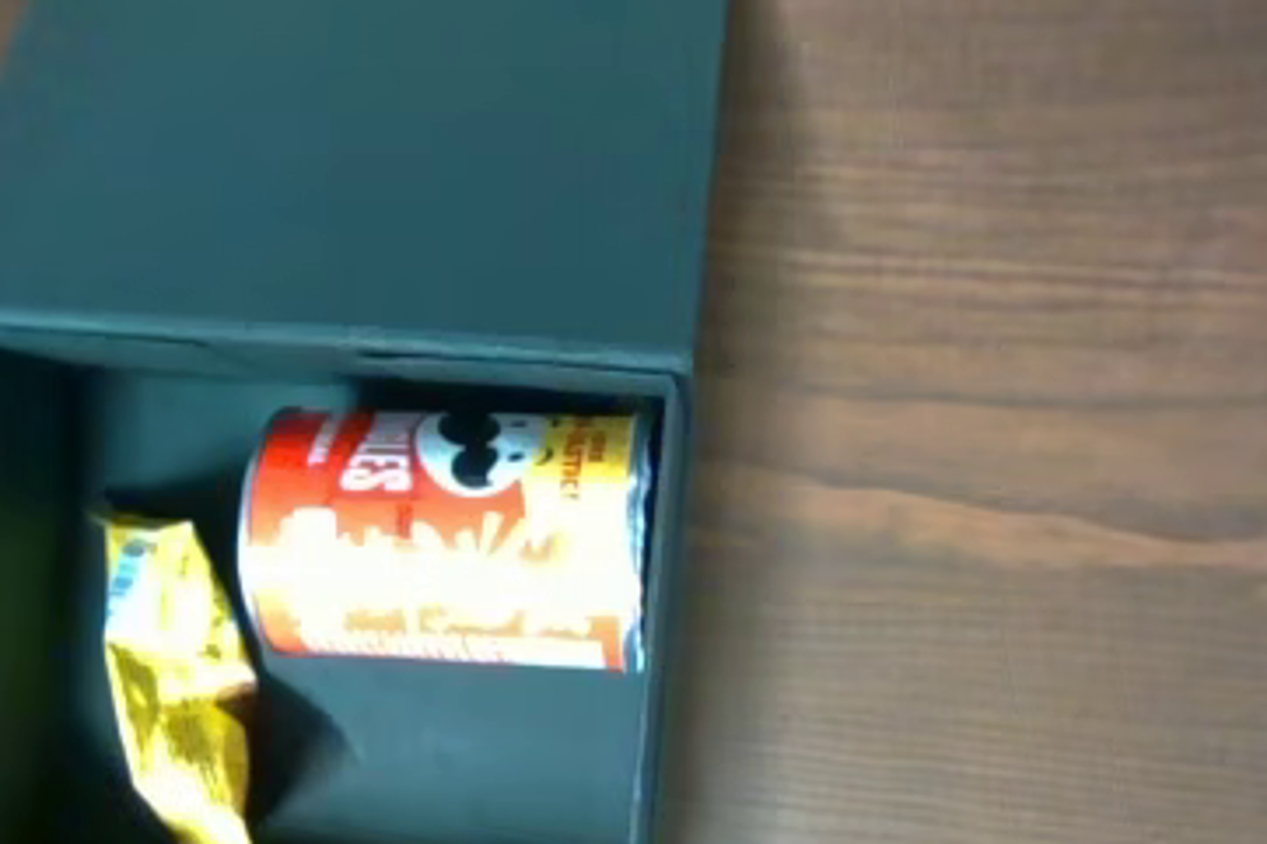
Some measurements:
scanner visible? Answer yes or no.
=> No
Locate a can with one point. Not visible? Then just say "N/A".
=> [449, 534]
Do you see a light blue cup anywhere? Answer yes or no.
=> No
